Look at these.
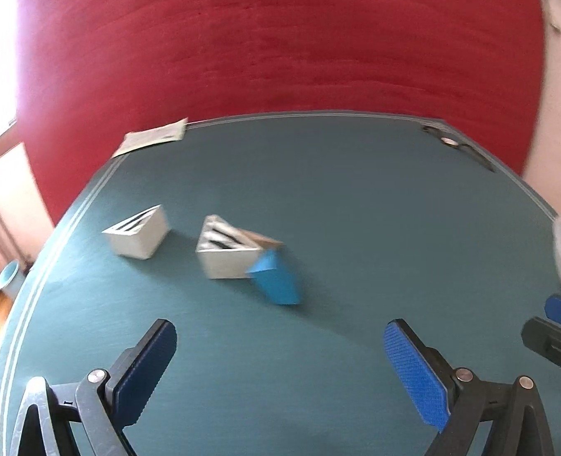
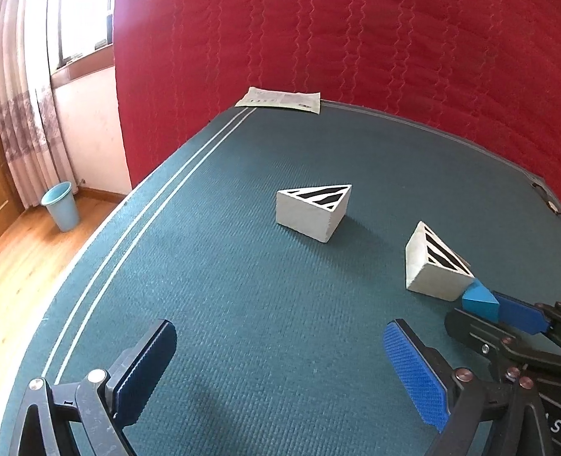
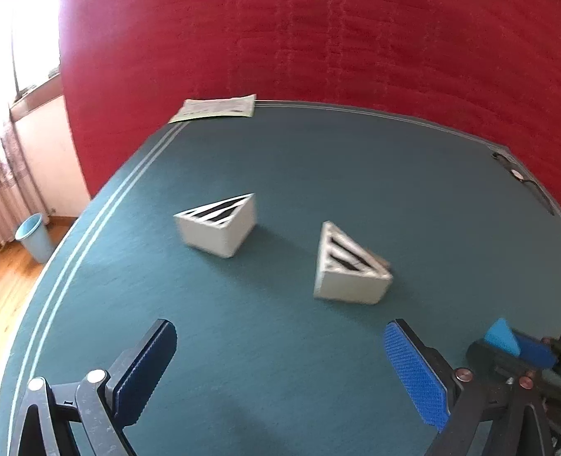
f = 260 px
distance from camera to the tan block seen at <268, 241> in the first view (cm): 19.5
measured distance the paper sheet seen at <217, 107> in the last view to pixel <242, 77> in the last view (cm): 10.5
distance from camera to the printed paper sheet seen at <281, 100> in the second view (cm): 43.1
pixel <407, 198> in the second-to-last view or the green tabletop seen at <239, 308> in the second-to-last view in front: green tabletop seen at <239, 308> in the second-to-last view
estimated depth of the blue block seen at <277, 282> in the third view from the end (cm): 15.5
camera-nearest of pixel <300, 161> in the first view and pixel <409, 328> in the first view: pixel <409, 328> in the first view
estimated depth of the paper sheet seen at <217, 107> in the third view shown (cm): 42.4
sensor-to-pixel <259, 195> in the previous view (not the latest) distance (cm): 22.4
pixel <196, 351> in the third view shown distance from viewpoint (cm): 13.1
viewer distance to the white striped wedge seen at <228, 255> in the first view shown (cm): 17.0
